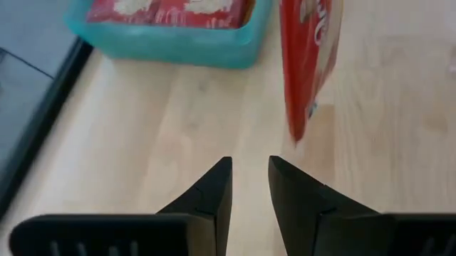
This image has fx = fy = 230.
How much more must the gripper move forward for its fingers to be level with the bag at (306, 65)? No need to be exact. about 38 millimetres
Check the distance from my fingertips to the basket at (172, 43). No need to be exact. about 206 millimetres
Please report the left/right offset of the bag at (306, 65) from the gripper. No need to be exact. 33 millimetres to the right
In the gripper's frame of reference, is the bag at (306, 65) up or down from the jaws' axis, and how much? No need to be exact. 46 millimetres up
